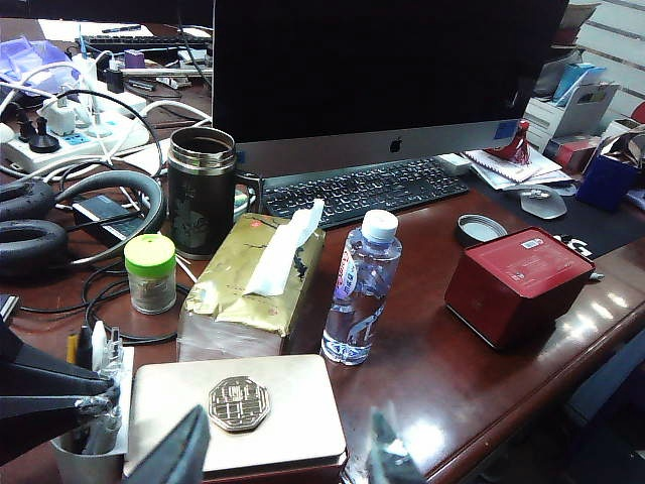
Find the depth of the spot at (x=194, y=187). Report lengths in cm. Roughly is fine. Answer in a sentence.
The spot at (x=194, y=187) lies at roughly 54cm from the camera.
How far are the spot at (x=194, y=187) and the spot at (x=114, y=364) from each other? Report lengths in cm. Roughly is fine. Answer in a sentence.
The spot at (x=194, y=187) and the spot at (x=114, y=364) sit about 26cm from each other.
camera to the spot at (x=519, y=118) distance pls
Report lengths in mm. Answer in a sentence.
The z-distance from the camera to the spot at (x=519, y=118) is 950mm.
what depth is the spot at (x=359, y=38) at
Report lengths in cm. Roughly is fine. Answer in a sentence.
The spot at (x=359, y=38) has a depth from the camera of 63cm.
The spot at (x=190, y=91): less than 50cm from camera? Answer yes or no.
No.
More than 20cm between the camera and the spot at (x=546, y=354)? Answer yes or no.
Yes.
